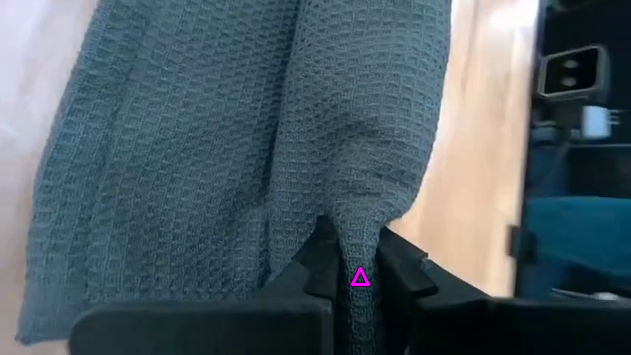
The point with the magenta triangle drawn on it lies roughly 1.2 inches from the fingertips.
